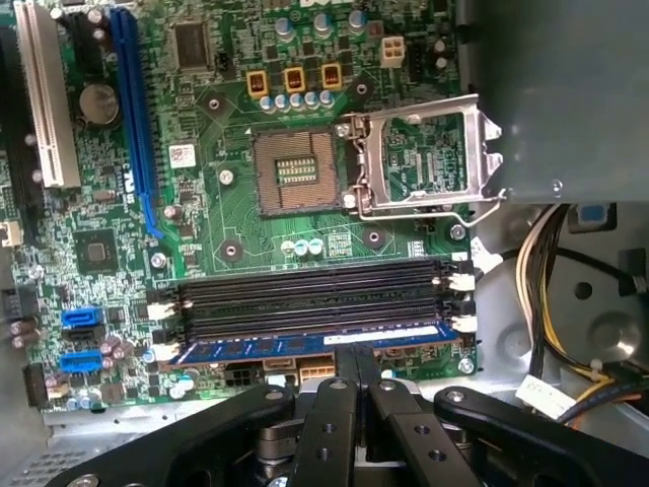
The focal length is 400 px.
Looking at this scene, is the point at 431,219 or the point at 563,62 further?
the point at 431,219

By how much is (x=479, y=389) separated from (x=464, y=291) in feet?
0.210

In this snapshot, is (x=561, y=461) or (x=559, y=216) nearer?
(x=561, y=461)

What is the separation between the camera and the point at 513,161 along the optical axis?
169 mm

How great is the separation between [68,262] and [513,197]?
0.734 ft

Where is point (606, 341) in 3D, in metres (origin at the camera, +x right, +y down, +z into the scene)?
(0.159, 0.053, 0.225)

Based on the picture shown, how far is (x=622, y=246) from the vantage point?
217 millimetres

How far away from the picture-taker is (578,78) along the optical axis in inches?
4.82

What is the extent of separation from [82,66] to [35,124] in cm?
3.6

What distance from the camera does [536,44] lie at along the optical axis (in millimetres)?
144

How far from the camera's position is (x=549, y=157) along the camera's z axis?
0.143 meters

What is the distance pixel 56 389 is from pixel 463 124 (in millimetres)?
252

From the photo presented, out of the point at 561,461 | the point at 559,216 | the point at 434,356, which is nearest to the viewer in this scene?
the point at 561,461

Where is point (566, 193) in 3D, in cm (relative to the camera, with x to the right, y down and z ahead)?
(8.1, -1.9, 13.4)

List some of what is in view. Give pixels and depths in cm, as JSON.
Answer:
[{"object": "ram", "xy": [315, 342], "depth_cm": 19.2}, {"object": "motherboard", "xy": [234, 234], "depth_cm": 20.9}]

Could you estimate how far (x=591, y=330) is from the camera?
0.223 meters

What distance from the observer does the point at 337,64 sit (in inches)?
7.53

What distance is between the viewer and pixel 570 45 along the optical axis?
0.410ft
